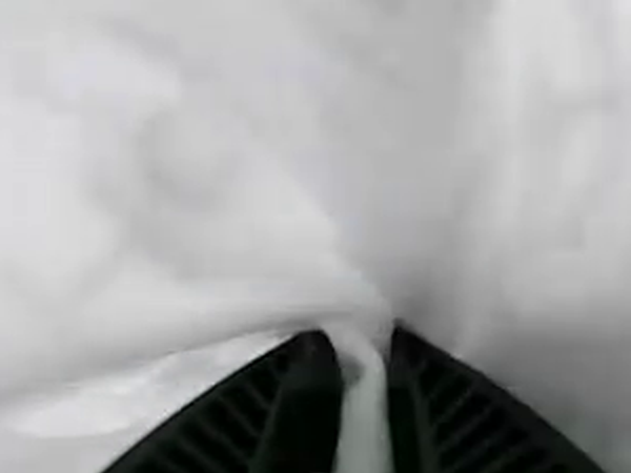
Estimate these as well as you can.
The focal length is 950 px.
Give me the range from the camera to the white shirt seen at column 438, row 28. In millimeters, please.
Answer:
About 132mm.
is the point at column 234, row 22 further away than 220mm from cam
Answer:
Nope.
If you stretched a string from the white shirt seen at column 438, row 28 straight to the point at column 234, row 22, how long would it be (millimeters)?
Answer:
About 28mm.
Find the distance between the point at column 343, row 202 and the point at column 108, row 368. In millimeters, please.
Answer:
About 46mm.
What distance is the point at column 112, row 188 from the camera at (millimeters)?
Answer:
About 142mm.
